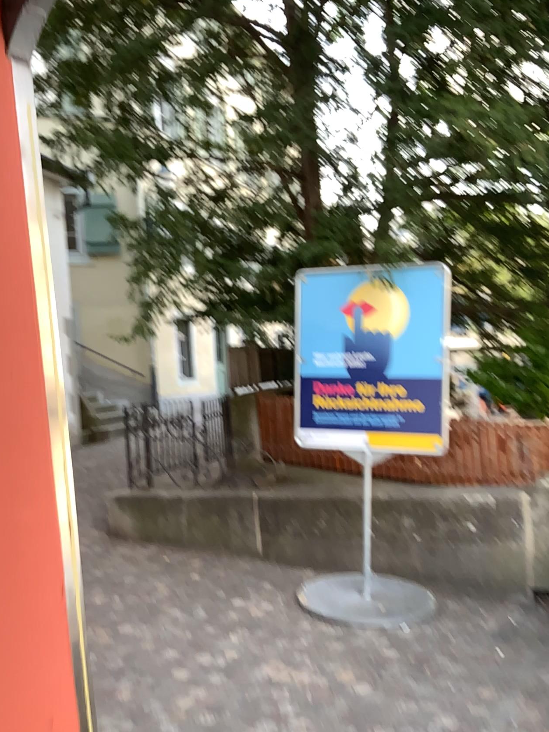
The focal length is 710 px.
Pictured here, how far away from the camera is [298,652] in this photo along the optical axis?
13.2 ft

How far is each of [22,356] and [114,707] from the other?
117 inches

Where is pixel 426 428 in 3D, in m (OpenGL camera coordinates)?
(1.01, -0.42, -4.70)

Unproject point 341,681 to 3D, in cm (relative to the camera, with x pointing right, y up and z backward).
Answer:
(34, -163, -361)

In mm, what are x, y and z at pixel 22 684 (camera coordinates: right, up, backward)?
(-320, -405, -882)

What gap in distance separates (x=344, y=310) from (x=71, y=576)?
4006 millimetres

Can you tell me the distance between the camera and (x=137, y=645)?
4112 millimetres

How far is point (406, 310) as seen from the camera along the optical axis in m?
4.71

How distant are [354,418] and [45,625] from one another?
13.1ft

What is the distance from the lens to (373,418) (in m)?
4.77

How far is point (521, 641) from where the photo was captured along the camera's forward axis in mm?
4128

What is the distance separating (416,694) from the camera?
3.43 meters

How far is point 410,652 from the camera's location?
4016mm

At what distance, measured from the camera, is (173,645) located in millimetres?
4100

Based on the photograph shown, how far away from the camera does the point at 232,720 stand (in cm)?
318
